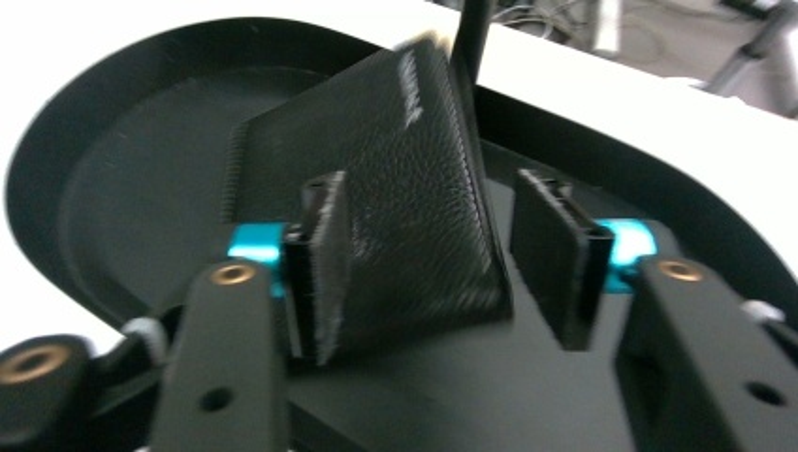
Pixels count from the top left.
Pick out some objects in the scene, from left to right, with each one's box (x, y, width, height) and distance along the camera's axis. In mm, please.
black round tray: [8, 19, 790, 433]; 178 mm
black leather wallet: [228, 38, 284, 312]; 122 mm

